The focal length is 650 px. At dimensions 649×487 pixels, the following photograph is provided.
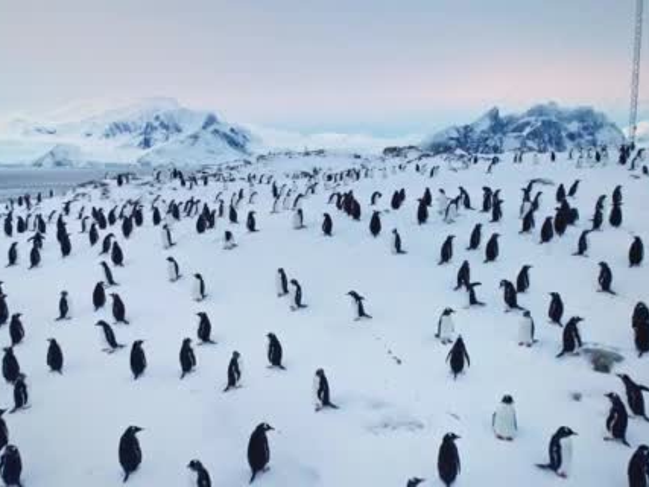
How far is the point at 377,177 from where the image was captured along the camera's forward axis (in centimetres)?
3865

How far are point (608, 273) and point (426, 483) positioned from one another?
819cm

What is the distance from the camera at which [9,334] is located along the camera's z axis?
1593cm

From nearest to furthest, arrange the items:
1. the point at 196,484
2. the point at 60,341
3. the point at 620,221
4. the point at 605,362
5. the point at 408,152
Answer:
the point at 196,484
the point at 605,362
the point at 60,341
the point at 620,221
the point at 408,152

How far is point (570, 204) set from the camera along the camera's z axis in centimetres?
2377

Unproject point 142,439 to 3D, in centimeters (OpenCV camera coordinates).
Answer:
(-326, 349, 1146)

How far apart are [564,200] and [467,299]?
23.5 feet

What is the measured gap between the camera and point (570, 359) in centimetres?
1321

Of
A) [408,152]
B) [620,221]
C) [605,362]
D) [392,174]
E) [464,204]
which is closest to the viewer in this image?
[605,362]

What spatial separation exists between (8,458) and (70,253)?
13337mm

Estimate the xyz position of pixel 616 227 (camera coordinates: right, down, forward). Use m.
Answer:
(8.87, -0.49, 20.09)

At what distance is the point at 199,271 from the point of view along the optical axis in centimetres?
1942

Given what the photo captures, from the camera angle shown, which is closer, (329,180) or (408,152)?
(329,180)

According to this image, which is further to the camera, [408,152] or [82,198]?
[408,152]

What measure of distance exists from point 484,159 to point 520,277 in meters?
29.5

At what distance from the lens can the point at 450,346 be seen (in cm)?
1398

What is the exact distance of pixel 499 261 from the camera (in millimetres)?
18565

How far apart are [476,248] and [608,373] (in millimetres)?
7245

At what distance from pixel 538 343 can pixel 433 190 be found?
17.7m

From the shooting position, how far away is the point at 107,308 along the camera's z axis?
1716cm

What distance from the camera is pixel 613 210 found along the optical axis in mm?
20043

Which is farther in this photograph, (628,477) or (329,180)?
(329,180)

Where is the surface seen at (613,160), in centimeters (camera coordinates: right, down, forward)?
(1538, -442, 3519)
